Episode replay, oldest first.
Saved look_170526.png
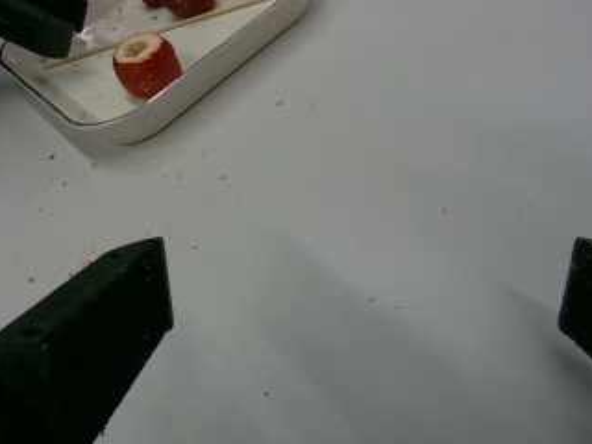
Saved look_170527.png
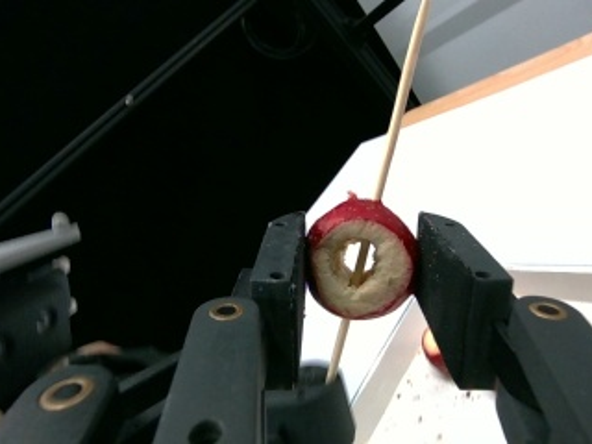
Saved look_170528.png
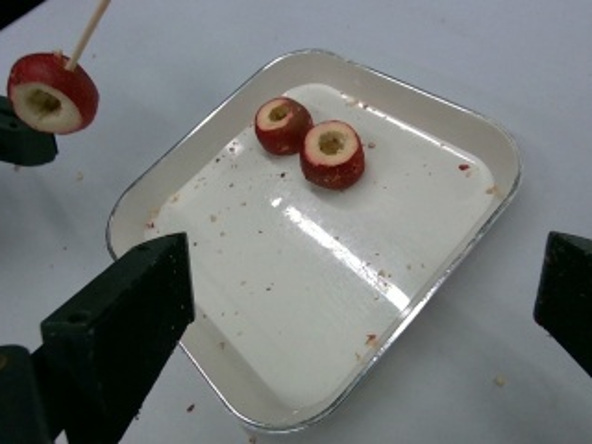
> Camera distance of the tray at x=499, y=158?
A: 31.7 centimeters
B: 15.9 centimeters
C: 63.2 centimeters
B
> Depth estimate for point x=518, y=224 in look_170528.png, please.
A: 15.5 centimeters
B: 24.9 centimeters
A
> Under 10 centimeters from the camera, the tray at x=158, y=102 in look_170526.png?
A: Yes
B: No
B
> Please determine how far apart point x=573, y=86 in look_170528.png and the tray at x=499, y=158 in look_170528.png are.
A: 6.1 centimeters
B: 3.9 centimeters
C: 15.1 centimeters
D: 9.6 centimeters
A
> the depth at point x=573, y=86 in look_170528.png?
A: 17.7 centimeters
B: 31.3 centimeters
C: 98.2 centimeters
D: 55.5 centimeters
A
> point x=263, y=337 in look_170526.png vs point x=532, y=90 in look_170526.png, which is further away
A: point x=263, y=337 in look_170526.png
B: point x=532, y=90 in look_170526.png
B
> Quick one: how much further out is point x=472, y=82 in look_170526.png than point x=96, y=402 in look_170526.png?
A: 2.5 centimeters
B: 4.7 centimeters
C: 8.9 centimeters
C
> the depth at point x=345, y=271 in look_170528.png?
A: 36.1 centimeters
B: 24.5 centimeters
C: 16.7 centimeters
C
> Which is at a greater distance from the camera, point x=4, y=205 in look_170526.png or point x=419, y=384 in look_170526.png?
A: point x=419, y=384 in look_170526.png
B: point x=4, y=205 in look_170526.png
B
